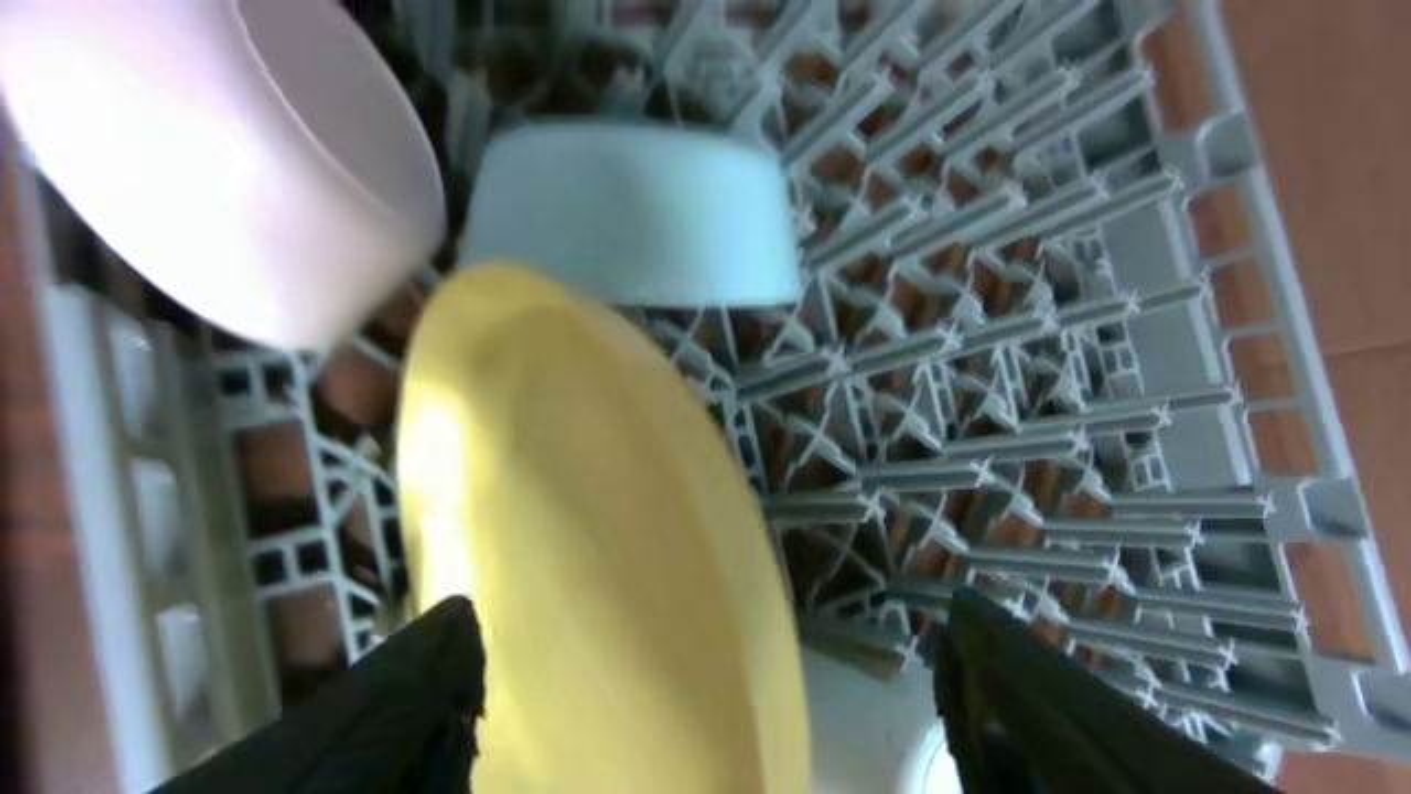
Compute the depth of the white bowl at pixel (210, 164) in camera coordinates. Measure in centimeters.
Around 16.2 centimeters

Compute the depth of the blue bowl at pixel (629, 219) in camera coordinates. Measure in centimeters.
Around 19.9 centimeters

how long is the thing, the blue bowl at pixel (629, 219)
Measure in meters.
Around 0.101 meters

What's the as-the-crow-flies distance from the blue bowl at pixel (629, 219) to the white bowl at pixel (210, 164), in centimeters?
Around 9.9 centimeters

